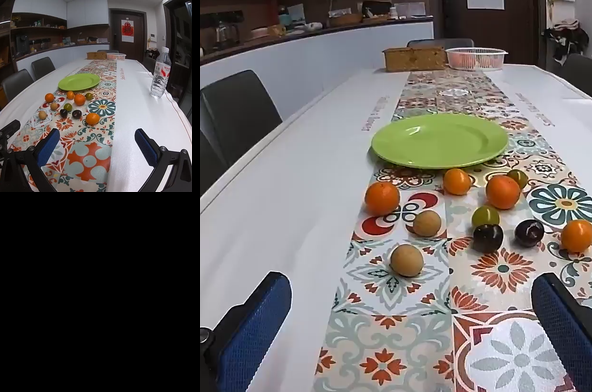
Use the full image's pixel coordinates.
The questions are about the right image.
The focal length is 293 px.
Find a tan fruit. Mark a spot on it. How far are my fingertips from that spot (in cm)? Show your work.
Where the fingertips would meet: at (411, 267), depth ≈ 13.1 cm
Tan fruit: at (406, 259), depth ≈ 24.0 cm
Ahead = object depth − fingertip depth = 24.0 − 13.1 = 10.9 cm
Right of the fingertips ≈ -0.4 cm
Down from the fingertips ≈ 2.2 cm
Total distance = √(ahead² + right² + down²) = √(10.9² + (-0.4)² + 2.2²) = 11.1 cm
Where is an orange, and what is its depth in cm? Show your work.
Location: (382, 198)
Opposite edges: (364, 199), (399, 199)
Size in pixels = 399 − 364 = 35 px
Actual size ≈ 3.9 cm
Distance = focal length × actual size ÷ size in pixels = 293 × 3.9 ÷ 35 = 32.6 cm
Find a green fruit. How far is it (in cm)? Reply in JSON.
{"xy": [485, 217], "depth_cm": 27.6}
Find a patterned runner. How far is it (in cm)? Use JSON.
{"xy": [396, 344], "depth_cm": 19.3}
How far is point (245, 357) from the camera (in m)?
0.067
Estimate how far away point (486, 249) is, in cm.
25.4
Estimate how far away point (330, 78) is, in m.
2.048
